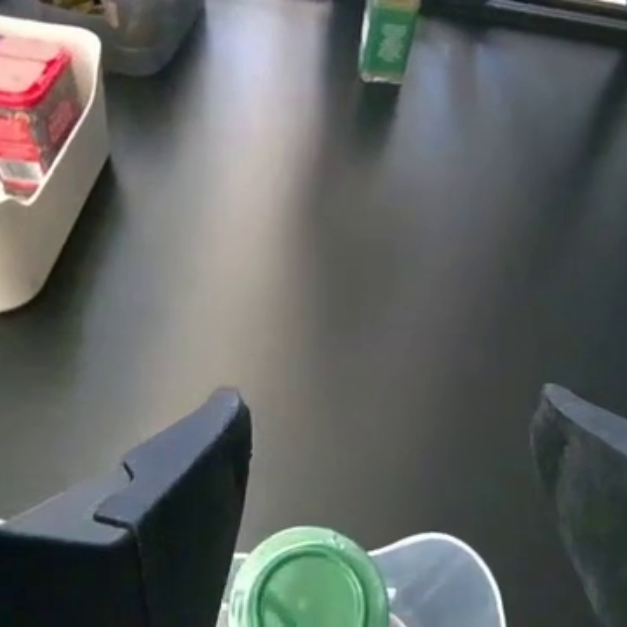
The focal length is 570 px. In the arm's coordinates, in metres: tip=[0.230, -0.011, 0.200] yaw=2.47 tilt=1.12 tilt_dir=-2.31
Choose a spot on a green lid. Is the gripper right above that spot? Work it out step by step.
Green lid: at (307, 584)
Going straight down, the gripper lands at: (342, 564)
Error right in the image ≈ -0.011 m
Error up in the image ≈ -0.006 m
Image right, in the arm's axes = (cos(yaw), sin(yaw)) = (cos(2.47), sin(2.47)) = (-0.783, 0.622)
Image up, in the arm's axes = (-sin(yaw), cos(yaw)) = (-0.622, -0.783)
Move = error right × image right + error up × image up = -0.011 × (-0.783, 0.622) + (-0.006) × (-0.622, -0.783) = (0.012, -0.002) m
New position = tip + move = (0.230, -0.011) + (0.012, -0.002) = (0.242, -0.013) m
Distance to move = √(0.012² + (-0.002)²) = 0.012 m
Lined up (within 0.02 m)? 0.012 < 0.02, so yes
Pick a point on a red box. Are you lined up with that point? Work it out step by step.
Red box: at (16, 89)
Going straight down, the gripper lands at: (342, 564)
Error right in the image ≈ -0.190 m
Error up in the image ≈ 0.262 m
Image right, in the arm's axes = (cos(yaw), sin(yaw)) = (cos(2.47), sin(2.47)) = (-0.783, 0.622)
Image up, in the arm's axes = (-sin(yaw), cos(yaw)) = (-0.622, -0.783)
Move = error right × image right + error up × image up = -0.190 × (-0.783, 0.622) + 0.262 × (-0.622, -0.783) = (-0.014, -0.323) m
New position = tip + move = (0.230, -0.011) + (-0.014, -0.323) = (0.216, -0.334) m
Distance to move = √((-0.014)² + (-0.323)²) = 0.323 m
Lined up (within 0.02 m)? 0.323 ≥ 0.02, so no
